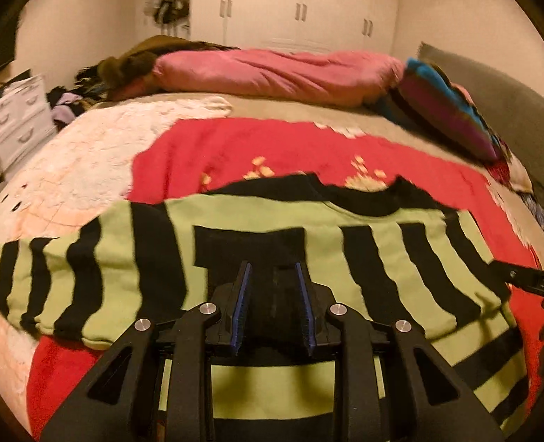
In this image, the depth of point x=367, y=324 is roughly 0.07 metres.
Between point x=422, y=143 and point x=322, y=283, the one closer to the camera is point x=322, y=283.
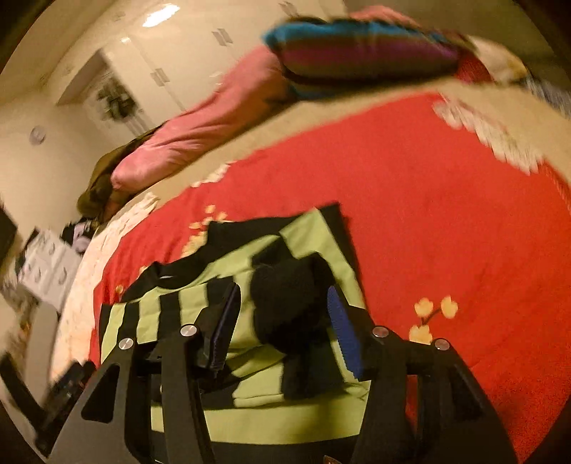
In this image, the depth of point x=129, y=163 is roughly 0.76 metres.
Between point x=99, y=204 and point x=245, y=248, the one closer to the camera is point x=245, y=248.
